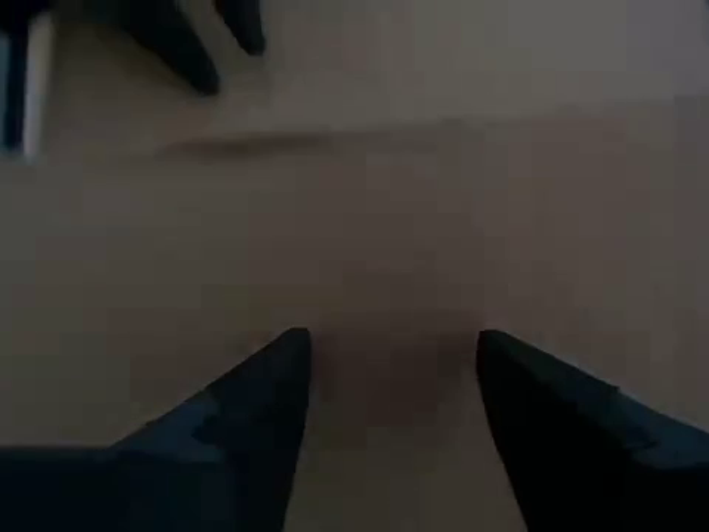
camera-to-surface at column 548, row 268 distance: 11.4 cm
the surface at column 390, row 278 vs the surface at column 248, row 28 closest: the surface at column 390, row 278
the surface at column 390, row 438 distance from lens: 10.6 cm
